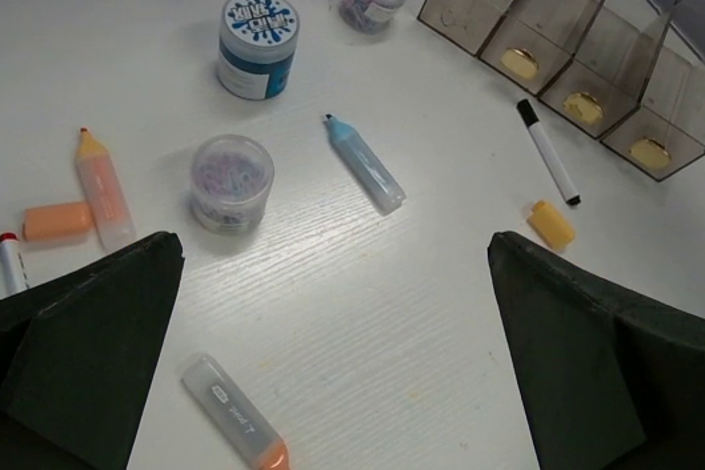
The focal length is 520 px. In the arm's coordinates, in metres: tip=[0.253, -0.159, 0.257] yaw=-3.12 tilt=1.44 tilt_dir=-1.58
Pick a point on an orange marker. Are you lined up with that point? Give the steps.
Orange marker: pixel (103, 191)
Where the gripper would land if lowered straight down: (257, 391)
Error right in the image ≈ -0.124 m
Error up in the image ≈ 0.128 m
Image right, in the arm's axes = (cos(yaw), sin(yaw)) = (cos(-3.12), sin(-3.12)) = (-1.000, -0.022)
Image up, in the arm's axes = (-sin(yaw), cos(yaw)) = (0.022, -1.000)
Move = error right × image right + error up × image up = -0.124 × (-1.000, -0.022) + 0.128 × (0.022, -1.000) = (0.127, -0.125) m
Target = tip + move = (0.253, -0.159) + (0.127, -0.125) = (0.380, -0.284) m
Length of the move = √(0.127² + (-0.125)²) = 0.178 m
Lined up (within 0.02 m)? 0.178 ≥ 0.02, so no
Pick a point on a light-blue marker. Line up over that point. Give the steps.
Light-blue marker: pixel (345, 140)
Where the gripper would land if lowered straight down: (257, 391)
Error right in the image ≈ 0.056 m
Error up in the image ≈ 0.208 m
Image right, in the arm's axes = (cos(yaw), sin(yaw)) = (cos(-3.12), sin(-3.12)) = (-1.000, -0.022)
Image up, in the arm's axes = (-sin(yaw), cos(yaw)) = (0.022, -1.000)
Move = error right × image right + error up × image up = 0.056 × (-1.000, -0.022) + 0.208 × (0.022, -1.000) = (-0.051, -0.209) m
Target = tip + move = (0.253, -0.159) + (-0.051, -0.209) = (0.202, -0.368) m
Length of the move = √((-0.051)² + (-0.209)²) = 0.215 m
Lined up already (within 0.02 m)? 0.215 ≥ 0.02, so no
